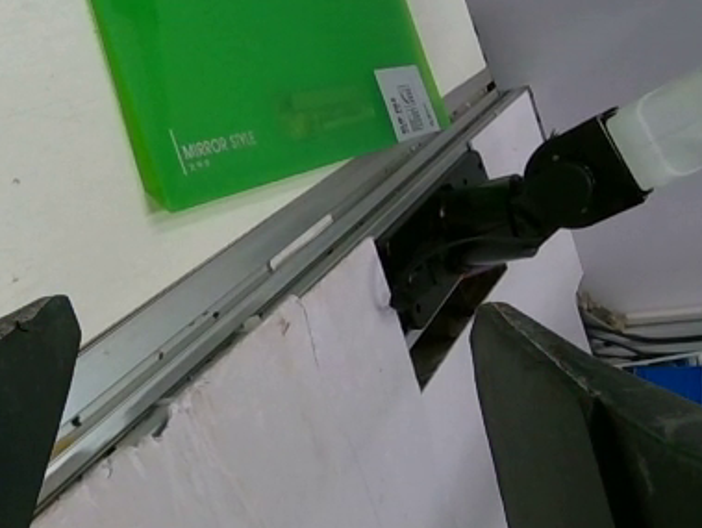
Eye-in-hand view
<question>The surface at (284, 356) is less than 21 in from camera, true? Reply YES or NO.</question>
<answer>YES.</answer>
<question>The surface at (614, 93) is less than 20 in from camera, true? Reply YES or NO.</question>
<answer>NO.</answer>
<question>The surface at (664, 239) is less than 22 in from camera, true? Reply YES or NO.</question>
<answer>NO.</answer>
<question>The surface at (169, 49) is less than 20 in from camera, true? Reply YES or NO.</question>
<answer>YES.</answer>
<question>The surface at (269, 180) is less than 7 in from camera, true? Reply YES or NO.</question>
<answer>NO.</answer>
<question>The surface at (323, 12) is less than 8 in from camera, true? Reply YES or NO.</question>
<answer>NO.</answer>
